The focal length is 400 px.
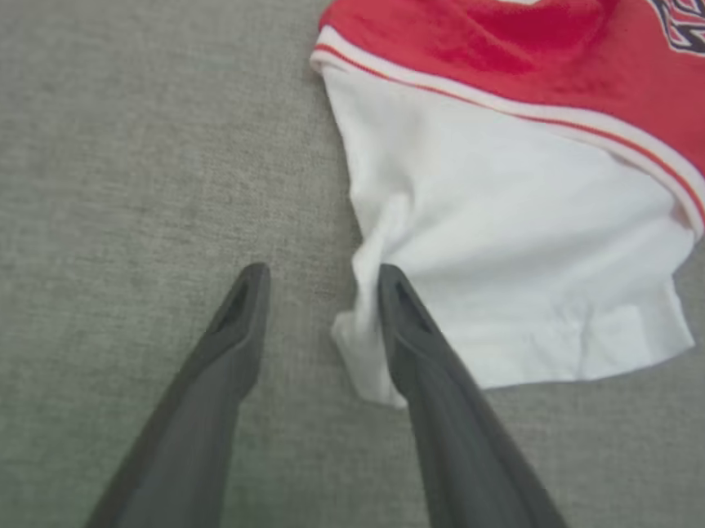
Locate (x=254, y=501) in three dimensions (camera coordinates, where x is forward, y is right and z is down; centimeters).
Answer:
(9.5, -2.3, 5.7)

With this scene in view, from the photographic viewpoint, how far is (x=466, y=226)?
11.9 centimetres

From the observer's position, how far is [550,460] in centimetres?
11.5

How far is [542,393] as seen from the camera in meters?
0.125

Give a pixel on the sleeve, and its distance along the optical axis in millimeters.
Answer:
[509, 236], 121 millimeters

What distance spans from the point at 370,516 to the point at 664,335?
0.373ft

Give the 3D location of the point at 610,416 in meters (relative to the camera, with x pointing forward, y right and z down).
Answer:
(0.125, 0.079, 0.047)

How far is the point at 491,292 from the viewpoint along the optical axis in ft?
0.414

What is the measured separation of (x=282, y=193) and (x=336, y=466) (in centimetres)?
7.7

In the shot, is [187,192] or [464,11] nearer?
[187,192]

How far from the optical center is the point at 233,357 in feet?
0.251

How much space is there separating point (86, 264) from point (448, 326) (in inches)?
4.02

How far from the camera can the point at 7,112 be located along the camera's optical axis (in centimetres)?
11.0

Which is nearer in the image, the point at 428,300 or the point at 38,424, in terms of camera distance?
the point at 38,424

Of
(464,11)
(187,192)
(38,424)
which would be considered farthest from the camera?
(464,11)

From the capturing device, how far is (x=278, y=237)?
116 mm

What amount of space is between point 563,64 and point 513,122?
0.050 meters

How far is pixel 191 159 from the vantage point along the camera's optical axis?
0.386 feet
